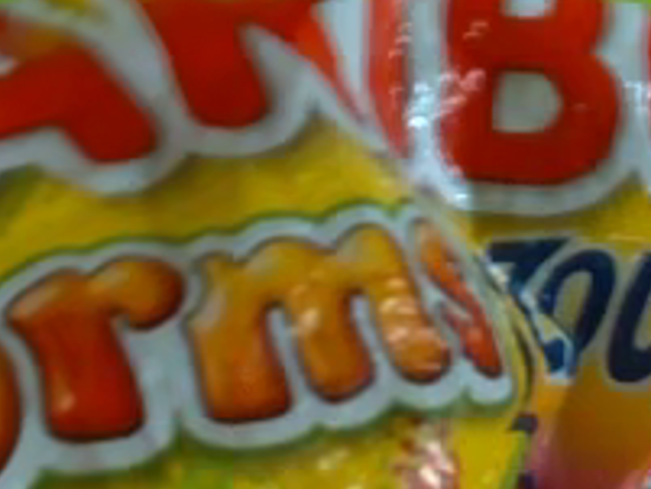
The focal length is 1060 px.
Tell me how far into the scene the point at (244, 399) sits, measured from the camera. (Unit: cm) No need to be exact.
7 cm
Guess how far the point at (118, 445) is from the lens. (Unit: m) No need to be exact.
0.07 m
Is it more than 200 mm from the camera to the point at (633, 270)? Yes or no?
No
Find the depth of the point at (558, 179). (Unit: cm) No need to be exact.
10 cm
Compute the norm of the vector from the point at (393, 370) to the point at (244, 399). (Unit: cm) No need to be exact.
1 cm
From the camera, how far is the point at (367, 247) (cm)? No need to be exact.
7 cm
